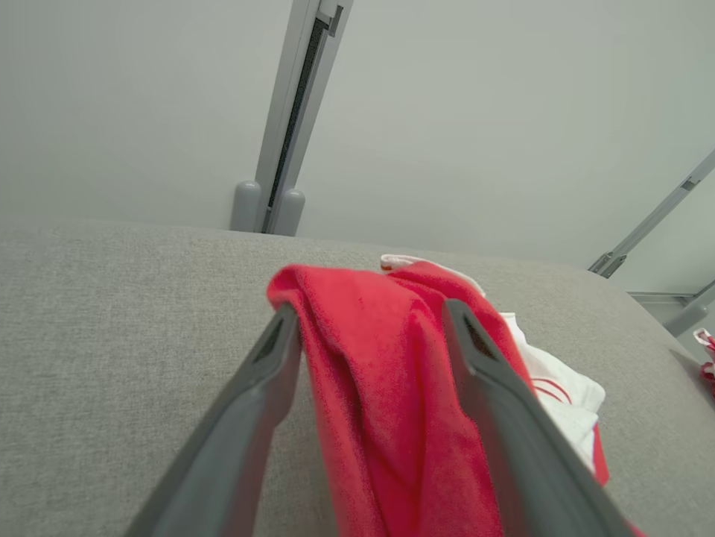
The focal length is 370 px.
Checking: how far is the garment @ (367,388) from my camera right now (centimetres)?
10.7 cm
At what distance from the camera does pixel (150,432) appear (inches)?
6.4 in
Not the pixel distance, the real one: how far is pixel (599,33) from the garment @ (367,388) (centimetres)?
72.5 cm
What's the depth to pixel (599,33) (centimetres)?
56.2 cm
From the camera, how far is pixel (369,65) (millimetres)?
513 mm
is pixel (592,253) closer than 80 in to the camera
Yes
